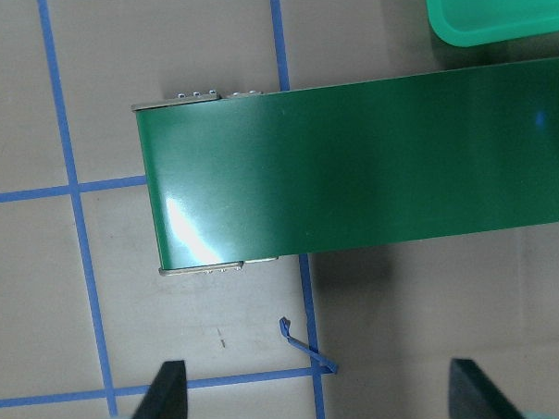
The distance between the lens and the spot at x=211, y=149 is 391 millimeters.
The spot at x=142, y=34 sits 449 millimeters from the camera.
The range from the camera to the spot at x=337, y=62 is 447 millimeters.
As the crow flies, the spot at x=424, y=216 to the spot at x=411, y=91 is 114 millimeters.
